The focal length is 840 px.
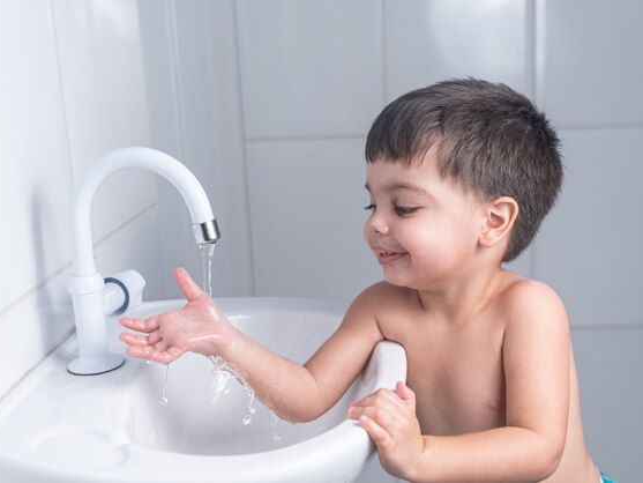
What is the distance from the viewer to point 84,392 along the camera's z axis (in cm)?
77

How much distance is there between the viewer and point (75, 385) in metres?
0.79

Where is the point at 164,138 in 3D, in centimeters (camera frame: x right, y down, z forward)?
(-24, -16, 127)

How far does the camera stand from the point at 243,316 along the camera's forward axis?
0.99 m

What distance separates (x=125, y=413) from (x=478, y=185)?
45cm

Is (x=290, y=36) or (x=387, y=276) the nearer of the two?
(x=387, y=276)

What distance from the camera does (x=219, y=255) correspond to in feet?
5.11

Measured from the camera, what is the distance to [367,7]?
4.71 ft

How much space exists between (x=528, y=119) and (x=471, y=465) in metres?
0.40

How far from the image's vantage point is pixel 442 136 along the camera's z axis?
0.92 meters

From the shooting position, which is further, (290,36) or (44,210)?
(290,36)

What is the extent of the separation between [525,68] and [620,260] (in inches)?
15.4

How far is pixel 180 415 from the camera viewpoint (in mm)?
891

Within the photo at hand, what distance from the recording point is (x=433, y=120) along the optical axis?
0.92m

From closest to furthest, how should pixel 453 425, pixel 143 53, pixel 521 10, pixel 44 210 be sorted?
pixel 44 210 → pixel 453 425 → pixel 143 53 → pixel 521 10

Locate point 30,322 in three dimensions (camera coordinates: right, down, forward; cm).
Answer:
(-28, 8, 81)

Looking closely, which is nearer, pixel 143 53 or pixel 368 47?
pixel 143 53

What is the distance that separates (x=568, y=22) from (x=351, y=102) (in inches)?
15.5

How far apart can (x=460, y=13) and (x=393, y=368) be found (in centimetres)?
81

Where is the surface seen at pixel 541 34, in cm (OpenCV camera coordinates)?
(38, -35, 143)

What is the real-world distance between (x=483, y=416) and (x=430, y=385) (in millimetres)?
77

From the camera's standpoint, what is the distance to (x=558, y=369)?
3.02 ft

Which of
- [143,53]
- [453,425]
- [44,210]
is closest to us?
[44,210]
